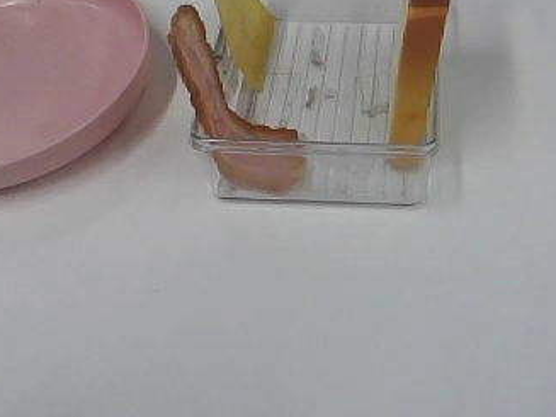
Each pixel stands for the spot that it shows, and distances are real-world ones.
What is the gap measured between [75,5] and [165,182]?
0.595 ft

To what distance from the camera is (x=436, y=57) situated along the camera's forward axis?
0.43 meters

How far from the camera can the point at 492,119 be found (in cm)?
51.7

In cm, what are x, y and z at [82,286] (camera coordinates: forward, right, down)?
(45.4, -10.3, 4.1)

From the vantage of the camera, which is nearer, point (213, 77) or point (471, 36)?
point (213, 77)

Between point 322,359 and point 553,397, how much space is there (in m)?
0.11

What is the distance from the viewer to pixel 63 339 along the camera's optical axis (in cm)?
43.1

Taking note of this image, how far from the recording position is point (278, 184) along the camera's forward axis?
477 mm

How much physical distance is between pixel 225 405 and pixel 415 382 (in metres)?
0.09

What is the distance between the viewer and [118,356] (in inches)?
16.57

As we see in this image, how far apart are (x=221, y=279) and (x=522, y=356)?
0.16 metres

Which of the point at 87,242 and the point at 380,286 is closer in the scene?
the point at 380,286

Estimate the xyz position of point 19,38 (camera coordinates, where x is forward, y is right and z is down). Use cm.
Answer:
(59.8, -17.4, -11.5)

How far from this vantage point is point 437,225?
462mm

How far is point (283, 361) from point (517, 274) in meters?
0.13

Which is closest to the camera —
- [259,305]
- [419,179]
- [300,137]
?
[259,305]

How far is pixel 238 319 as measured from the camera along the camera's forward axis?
1.413 ft

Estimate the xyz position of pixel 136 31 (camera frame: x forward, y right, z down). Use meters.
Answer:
(0.570, -0.092, -0.115)

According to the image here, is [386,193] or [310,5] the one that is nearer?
[386,193]

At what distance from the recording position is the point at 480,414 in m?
0.38

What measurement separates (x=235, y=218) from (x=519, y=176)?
16.5cm

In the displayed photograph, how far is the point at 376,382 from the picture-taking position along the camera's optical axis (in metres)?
0.40

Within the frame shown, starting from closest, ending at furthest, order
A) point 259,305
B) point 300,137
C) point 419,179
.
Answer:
point 259,305 → point 419,179 → point 300,137
